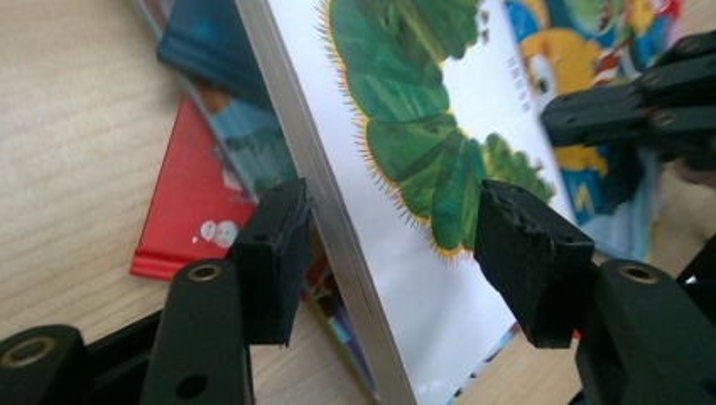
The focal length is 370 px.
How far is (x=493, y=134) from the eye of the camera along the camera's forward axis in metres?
0.148

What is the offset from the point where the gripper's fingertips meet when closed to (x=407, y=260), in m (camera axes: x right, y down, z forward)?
(0.003, 0.009, -0.014)

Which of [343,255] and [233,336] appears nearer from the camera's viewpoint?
[233,336]

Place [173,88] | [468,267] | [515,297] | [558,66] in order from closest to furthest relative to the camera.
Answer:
[515,297]
[468,267]
[173,88]
[558,66]

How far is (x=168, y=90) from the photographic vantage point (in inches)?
5.57

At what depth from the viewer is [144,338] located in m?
0.066

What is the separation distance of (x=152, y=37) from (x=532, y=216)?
0.484 feet

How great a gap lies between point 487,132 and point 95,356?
5.47 inches

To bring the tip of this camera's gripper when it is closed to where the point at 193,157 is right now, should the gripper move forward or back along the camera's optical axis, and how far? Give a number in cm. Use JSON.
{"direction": "forward", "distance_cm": 2.1}

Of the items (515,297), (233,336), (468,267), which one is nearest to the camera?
(233,336)

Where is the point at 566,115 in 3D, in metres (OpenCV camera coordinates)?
(0.096, -0.040, 0.167)

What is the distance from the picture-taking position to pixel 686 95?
0.160 metres

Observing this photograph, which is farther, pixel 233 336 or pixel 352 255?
pixel 352 255

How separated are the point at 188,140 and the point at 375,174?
78mm

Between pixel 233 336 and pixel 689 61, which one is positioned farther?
pixel 689 61

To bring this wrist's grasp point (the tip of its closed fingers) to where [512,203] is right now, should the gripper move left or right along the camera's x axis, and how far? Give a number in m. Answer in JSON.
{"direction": "right", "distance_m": 0.026}

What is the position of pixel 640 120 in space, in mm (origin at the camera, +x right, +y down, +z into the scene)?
(124, -35, 158)

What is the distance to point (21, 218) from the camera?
4.72 inches

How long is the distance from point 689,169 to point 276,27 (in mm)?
190

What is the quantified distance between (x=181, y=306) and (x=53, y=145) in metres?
0.106

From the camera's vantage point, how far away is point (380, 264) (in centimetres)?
9.4

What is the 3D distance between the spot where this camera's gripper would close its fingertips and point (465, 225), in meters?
0.025

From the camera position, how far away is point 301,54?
8.9 cm

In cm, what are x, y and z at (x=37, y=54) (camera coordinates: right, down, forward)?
(-10.9, -5.0, 12.4)

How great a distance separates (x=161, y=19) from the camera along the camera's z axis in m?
0.123

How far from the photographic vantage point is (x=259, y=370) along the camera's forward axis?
15.0 centimetres
